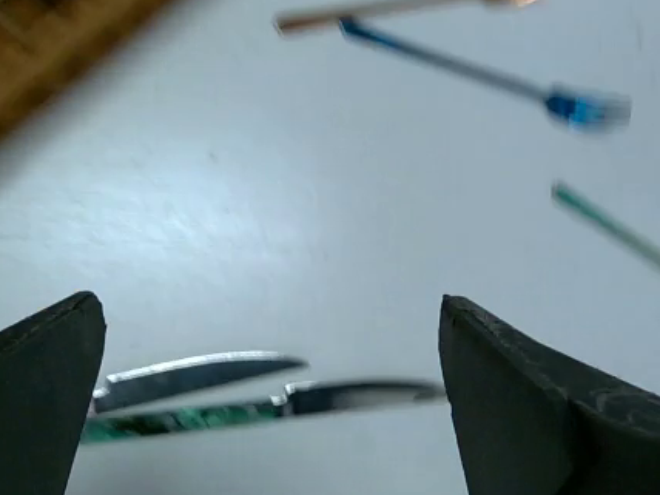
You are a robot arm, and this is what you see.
To center the gripper on the blue fork, go left or right?
Answer:
right
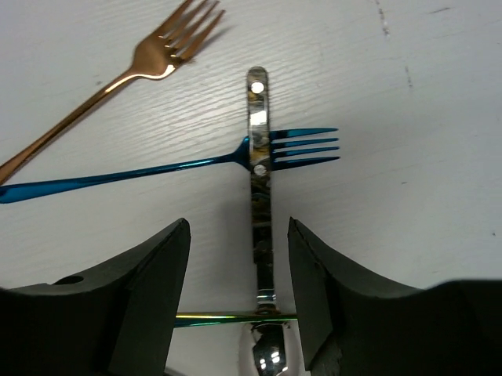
To center the gripper on the blue fork at pixel (x=16, y=192), go left or right?
Answer:
left
